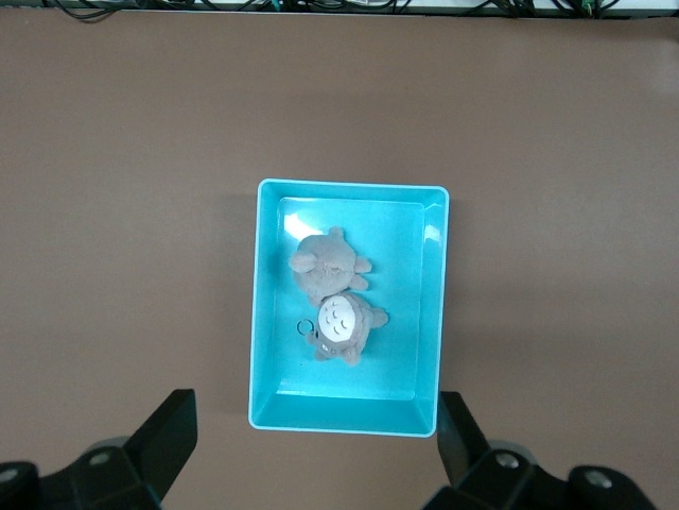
Measured at the fingertips, my distance to the plush toy at (324,265) is 39.7 centimetres.
